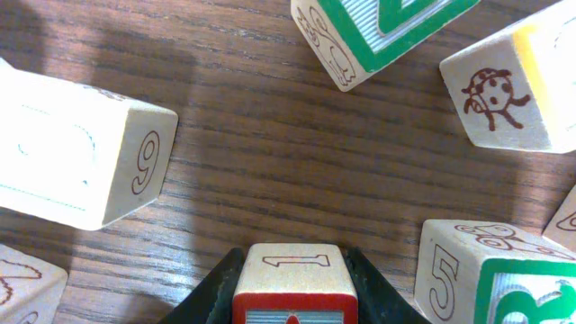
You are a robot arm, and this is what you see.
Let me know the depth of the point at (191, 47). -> Roughly 9.0 centimetres
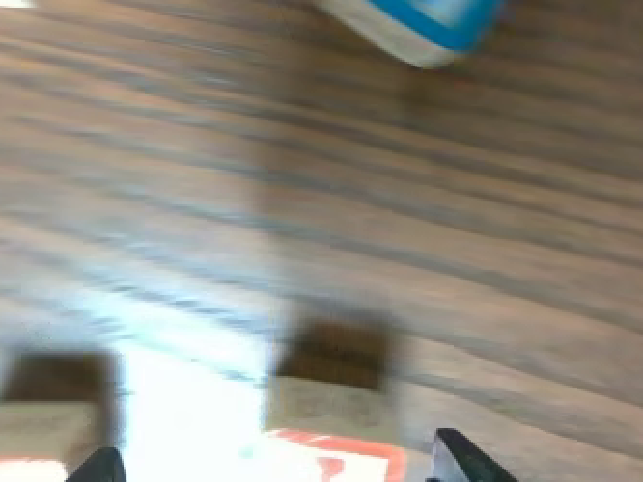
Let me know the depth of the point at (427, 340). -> Roughly 16.2 centimetres
